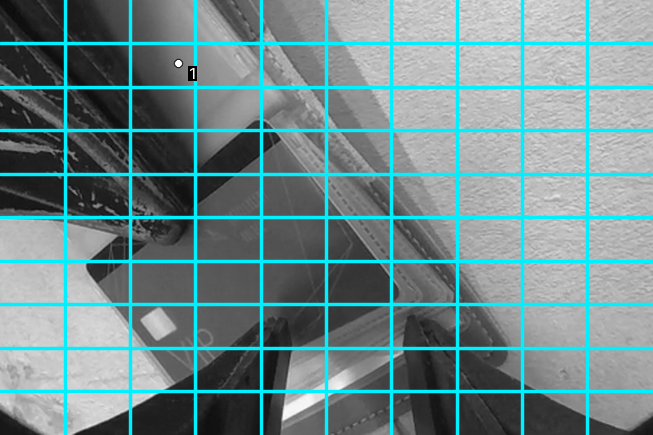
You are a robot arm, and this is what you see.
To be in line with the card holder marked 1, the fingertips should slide 42 mm to the left.
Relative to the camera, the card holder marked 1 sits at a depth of 146 mm.
